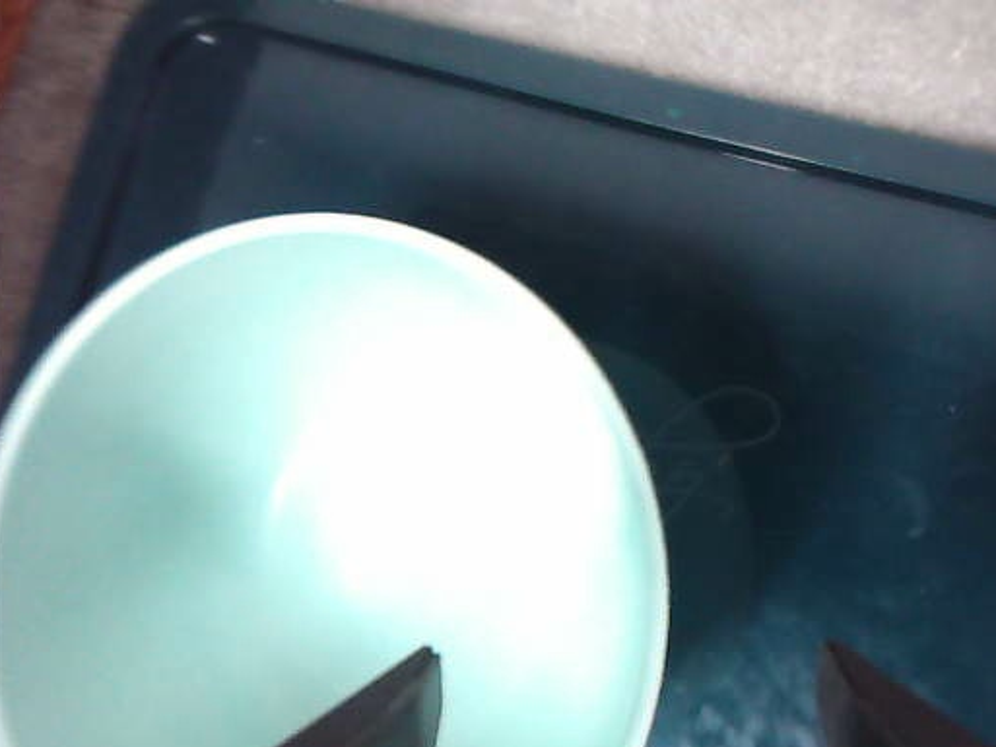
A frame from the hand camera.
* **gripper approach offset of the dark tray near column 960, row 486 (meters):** 0.054
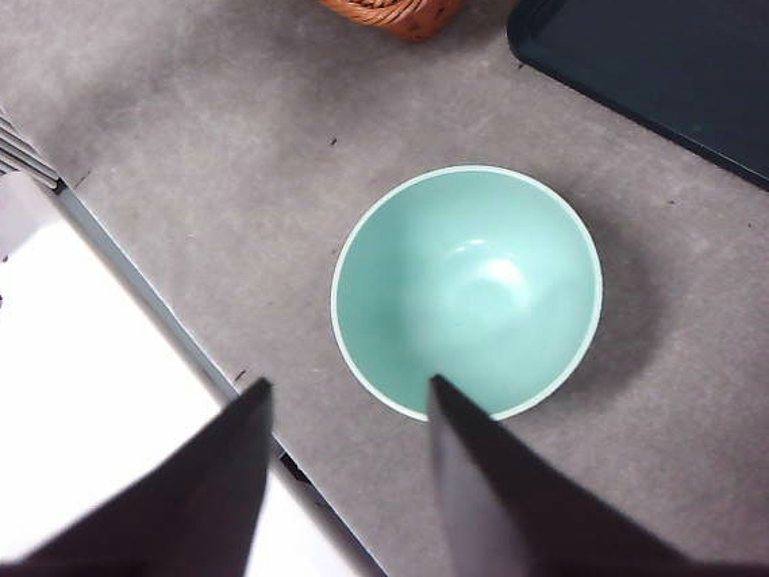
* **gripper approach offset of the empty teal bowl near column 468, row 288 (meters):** 0.189
